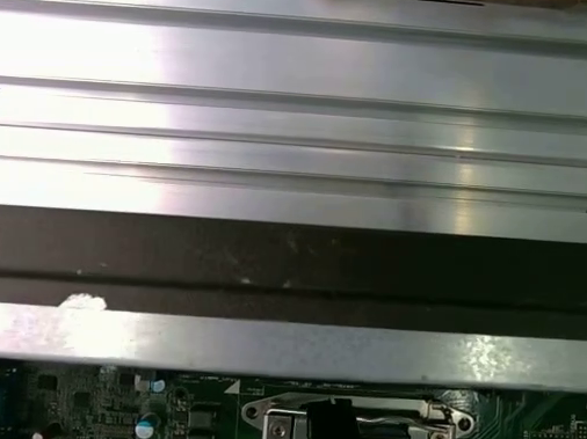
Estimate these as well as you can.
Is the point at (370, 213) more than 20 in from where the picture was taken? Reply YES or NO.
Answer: NO
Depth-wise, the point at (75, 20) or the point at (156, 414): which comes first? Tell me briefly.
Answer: Going with the point at (156, 414).
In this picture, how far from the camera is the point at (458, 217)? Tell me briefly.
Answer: 9.2 in, roughly.
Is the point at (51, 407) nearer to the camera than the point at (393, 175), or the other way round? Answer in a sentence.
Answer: That's the point at (51, 407).
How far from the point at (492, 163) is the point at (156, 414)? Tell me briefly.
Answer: About 8.0 in.
